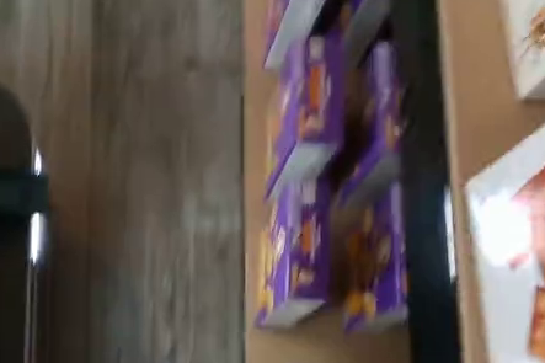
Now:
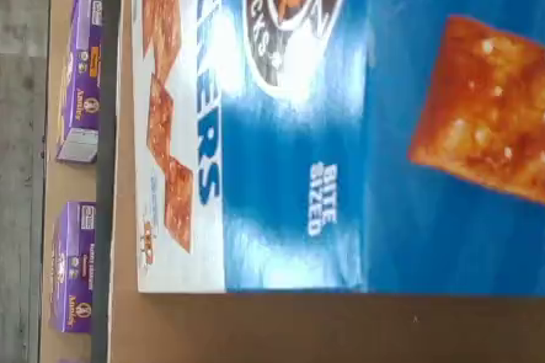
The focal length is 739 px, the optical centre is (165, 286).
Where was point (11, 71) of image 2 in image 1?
[206, 246]
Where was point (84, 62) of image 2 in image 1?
[297, 236]
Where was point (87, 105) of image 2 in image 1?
[302, 276]
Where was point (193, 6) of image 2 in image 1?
out of view
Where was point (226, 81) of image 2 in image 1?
out of view
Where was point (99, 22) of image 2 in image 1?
[309, 199]
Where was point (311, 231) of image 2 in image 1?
out of view
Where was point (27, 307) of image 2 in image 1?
out of view
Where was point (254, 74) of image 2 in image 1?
out of view
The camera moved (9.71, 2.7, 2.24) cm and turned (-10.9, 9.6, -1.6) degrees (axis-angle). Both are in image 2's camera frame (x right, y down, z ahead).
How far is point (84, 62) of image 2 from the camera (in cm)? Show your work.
Match in image 1: (297, 236)
Lens distortion: small
With the camera's turn undone = (297, 236) rotated by (10.9, -9.6, 1.6) degrees = (177, 95)
Parallax in x = 177 - 84 = 93 px
Pixels from centre = 177 - 165 = 12 px
Depth = (focal length * move right - pixels from centre * move ahead) / parallax = (739 * 9.71 - 12 * 2.24) / 93 = (7175.69 - 26.88) / 93 = 7148.81 / 93 = 76.9 cm
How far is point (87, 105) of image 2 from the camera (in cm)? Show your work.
Match in image 1: (302, 276)
Lens distortion: small
With the camera's turn undone = (302, 276) rotated by (10.9, -9.6, 1.6) degrees = (180, 137)
Parallax in x = 180 - 87 = 93 px
Pixels from centre = 180 - 165 = 15 px
Depth = (focal length * move right - pixels from centre * move ahead) / parallax = (739 * 9.71 - 15 * 2.24) / 93 = (7175.69 - 33.6) / 93 = 7142.09 / 93 = 76.8 cm
